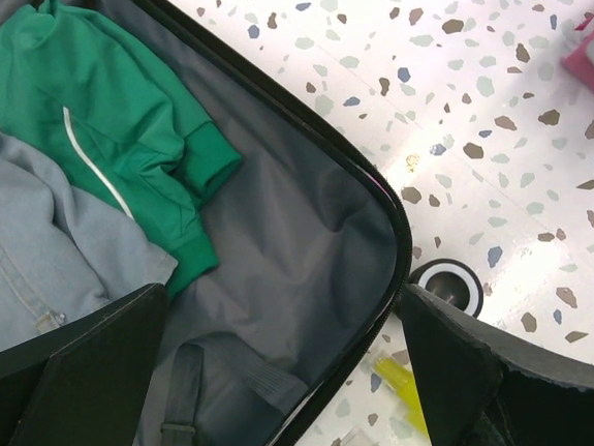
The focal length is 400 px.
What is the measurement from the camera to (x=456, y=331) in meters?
0.096

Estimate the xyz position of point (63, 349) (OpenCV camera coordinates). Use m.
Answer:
(-0.050, 0.027, 0.086)

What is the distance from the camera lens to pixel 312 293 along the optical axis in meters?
0.327

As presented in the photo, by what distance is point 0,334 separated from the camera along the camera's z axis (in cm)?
27.4

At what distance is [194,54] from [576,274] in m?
0.356

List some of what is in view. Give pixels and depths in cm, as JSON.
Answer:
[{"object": "bottle", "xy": [401, 383], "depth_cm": 31.0}, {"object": "case wheel", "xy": [449, 283], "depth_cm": 29.7}, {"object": "light blue denim garment", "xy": [29, 243], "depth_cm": 28.7}]

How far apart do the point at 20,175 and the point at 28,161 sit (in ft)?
0.038

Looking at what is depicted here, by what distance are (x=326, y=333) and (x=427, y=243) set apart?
0.124 m

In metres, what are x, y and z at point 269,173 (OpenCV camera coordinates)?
(-0.023, -0.041, 0.335)

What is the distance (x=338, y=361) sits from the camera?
0.741 ft

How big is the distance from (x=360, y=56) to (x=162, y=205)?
23.6 cm

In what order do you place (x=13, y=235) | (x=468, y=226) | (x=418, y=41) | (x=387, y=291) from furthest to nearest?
(x=418, y=41)
(x=468, y=226)
(x=13, y=235)
(x=387, y=291)

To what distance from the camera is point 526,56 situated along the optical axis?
1.235 feet

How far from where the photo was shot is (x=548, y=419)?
61 millimetres

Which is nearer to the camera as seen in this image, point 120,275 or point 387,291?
point 387,291

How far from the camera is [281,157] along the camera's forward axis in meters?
0.317

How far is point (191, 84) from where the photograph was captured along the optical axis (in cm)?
31.9

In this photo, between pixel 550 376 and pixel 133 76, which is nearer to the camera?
pixel 550 376
